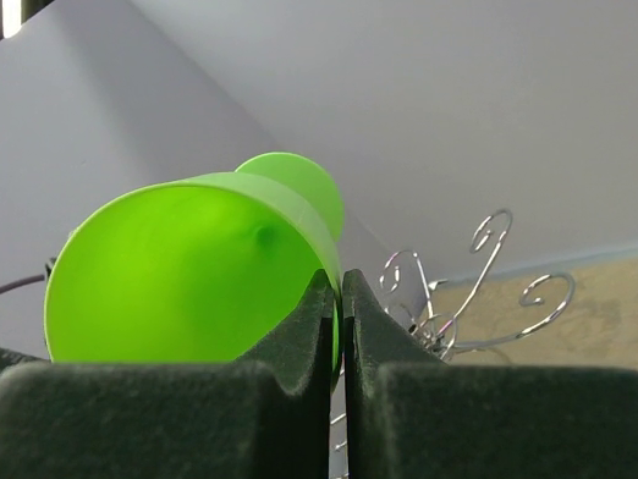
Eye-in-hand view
How far off is pixel (462, 205) from whoever took this picture (cm)?
85.6

What's the distance to pixel (285, 362) from the camera position (cm)?
8.0

How far is pixel (494, 166) from where the picture was taken (cm)?
74.7

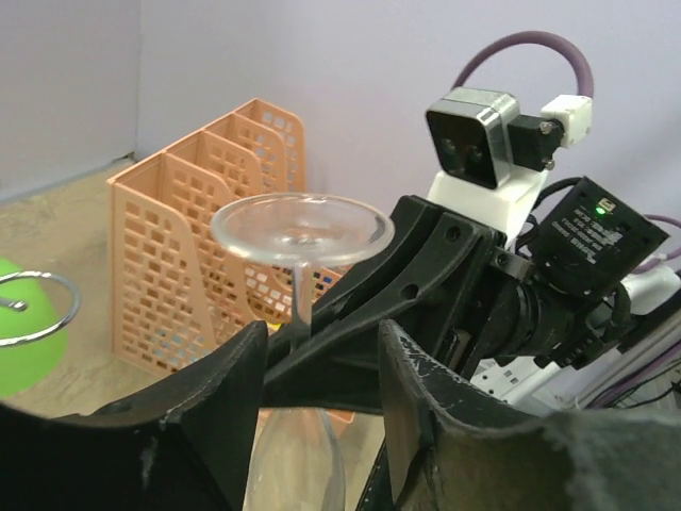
How far off is pixel (17, 322) from whoever took this picture (cm)?
29.0

What's the distance to pixel (603, 456) from the camera position (cm)?
3.1

How far is pixel (437, 286) from where the picture was taken (cm)?
18.9

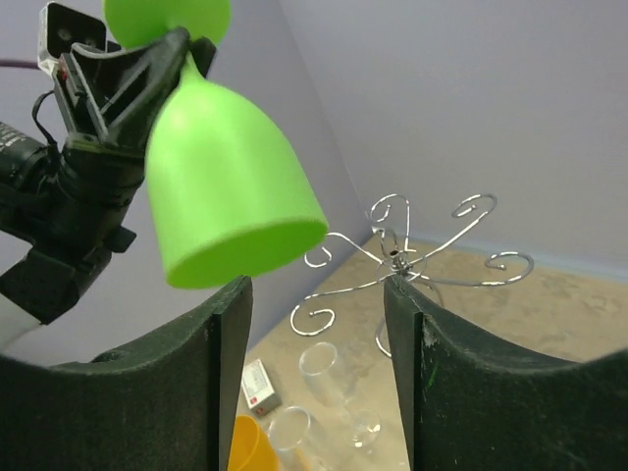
How far off is pixel (181, 90) from whoever took this picture (cm)?
21.1

What's the distance to pixel (195, 39) from the camera position (cm)?
24.1

How far is pixel (267, 50) from where the picture was taken (cm)?
87.2

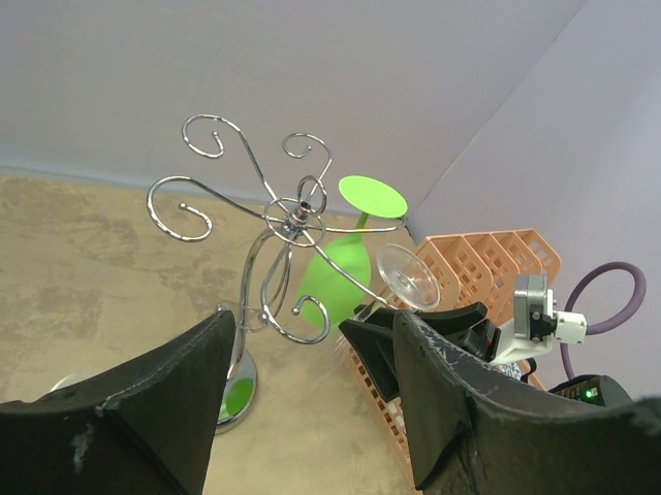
How far off is pixel (190, 129) from whoever took this picture (cm)?
70.3

What's the distance to pixel (38, 270) from the camera position (cm)?
54.2

How far is pixel (355, 447) from where the picture was taken (cm)?
59.3

